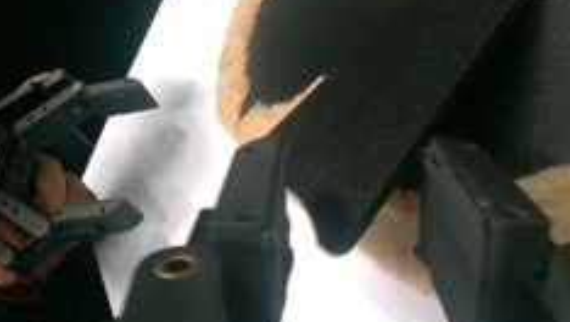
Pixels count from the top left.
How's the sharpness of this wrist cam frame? Soft and a bit blurry.
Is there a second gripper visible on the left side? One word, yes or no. Yes
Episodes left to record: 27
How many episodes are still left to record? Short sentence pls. There are 27 episodes left to record.
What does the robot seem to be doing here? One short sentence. It seems to be handling a black, fuzzy-edged item on a white surface.
Point <485, 159> is how far from the camera? Estimated at 3.5 inches.
